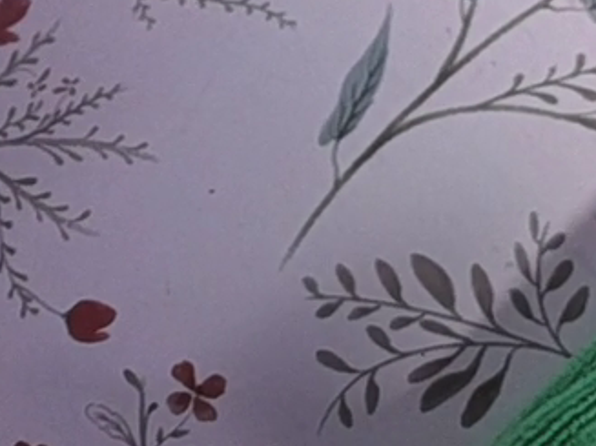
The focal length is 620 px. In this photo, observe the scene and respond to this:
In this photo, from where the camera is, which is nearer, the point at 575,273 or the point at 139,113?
the point at 575,273

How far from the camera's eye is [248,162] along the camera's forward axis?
0.117 meters

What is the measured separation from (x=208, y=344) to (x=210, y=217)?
24mm

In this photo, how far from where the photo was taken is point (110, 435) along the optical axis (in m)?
0.119

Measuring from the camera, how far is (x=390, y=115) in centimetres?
11.2

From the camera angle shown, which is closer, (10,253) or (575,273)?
(575,273)

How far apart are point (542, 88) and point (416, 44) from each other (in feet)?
0.082

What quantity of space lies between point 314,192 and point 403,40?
0.033 m

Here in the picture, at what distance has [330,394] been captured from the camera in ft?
0.362

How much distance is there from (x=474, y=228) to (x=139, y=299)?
0.065m

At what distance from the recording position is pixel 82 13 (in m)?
0.128

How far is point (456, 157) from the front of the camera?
10.8 centimetres

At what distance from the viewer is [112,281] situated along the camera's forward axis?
12.1 centimetres

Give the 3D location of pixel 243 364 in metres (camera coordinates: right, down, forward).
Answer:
(-0.010, 0.026, 0.114)

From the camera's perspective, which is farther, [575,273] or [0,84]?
[0,84]

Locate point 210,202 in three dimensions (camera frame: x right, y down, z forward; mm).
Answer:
(-17, -4, 118)

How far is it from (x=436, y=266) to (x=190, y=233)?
0.046 meters

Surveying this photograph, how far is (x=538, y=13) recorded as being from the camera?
0.350ft

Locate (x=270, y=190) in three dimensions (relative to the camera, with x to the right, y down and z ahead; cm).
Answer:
(-0.5, -0.6, 11.5)

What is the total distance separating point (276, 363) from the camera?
0.371 feet

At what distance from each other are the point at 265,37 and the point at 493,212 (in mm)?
55
